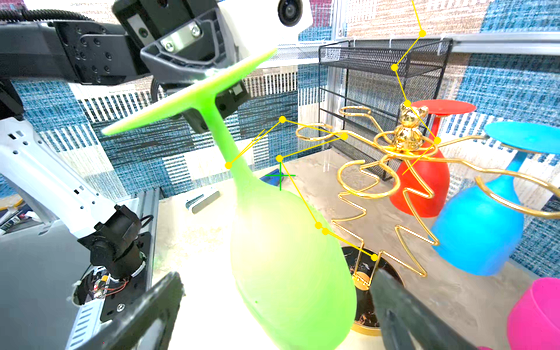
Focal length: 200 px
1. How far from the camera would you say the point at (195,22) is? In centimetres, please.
14.3 centimetres
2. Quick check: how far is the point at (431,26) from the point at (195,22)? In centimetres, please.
59.0 centimetres
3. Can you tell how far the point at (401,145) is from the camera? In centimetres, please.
23.1 centimetres
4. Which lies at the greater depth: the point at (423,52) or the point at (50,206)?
the point at (423,52)
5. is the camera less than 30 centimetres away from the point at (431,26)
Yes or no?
no
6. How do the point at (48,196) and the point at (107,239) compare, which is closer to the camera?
the point at (48,196)
